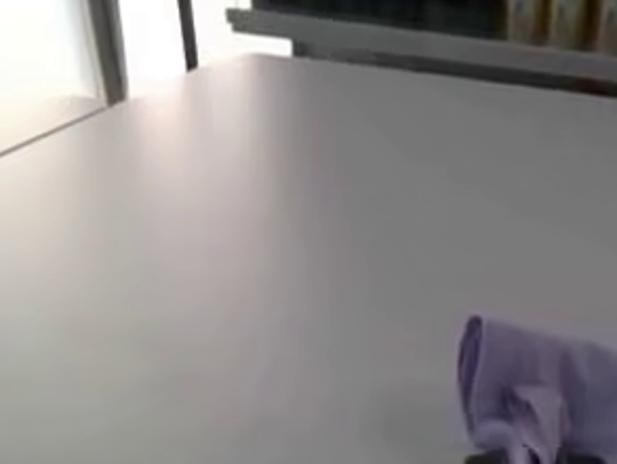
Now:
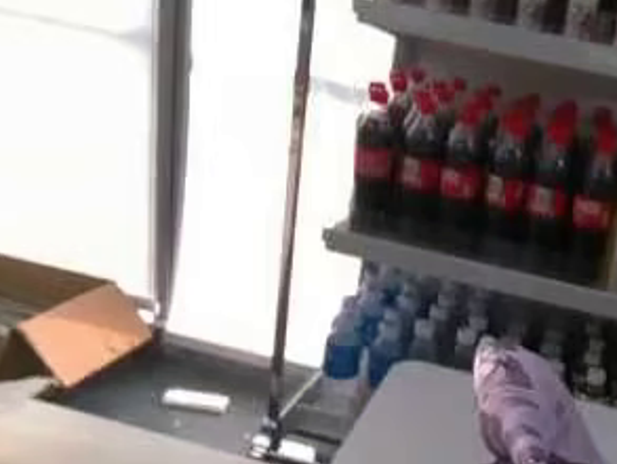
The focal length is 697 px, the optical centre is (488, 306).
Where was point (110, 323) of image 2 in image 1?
hidden
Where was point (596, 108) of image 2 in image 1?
out of view
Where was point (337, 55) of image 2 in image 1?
out of view
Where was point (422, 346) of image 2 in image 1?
hidden
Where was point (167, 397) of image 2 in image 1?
hidden
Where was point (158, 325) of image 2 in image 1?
hidden
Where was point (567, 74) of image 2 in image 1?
out of view
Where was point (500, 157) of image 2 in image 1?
out of view
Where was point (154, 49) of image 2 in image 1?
out of view
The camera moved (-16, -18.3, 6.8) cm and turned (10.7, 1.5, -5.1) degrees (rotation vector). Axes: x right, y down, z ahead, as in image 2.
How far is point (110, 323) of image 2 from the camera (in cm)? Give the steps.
Match in image 1: hidden, so can't triangulate
Estimated depth ≈ 188.1 cm
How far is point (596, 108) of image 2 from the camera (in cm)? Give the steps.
Match in image 1: out of view, so can't triangulate
Estimated depth ≈ 126.9 cm
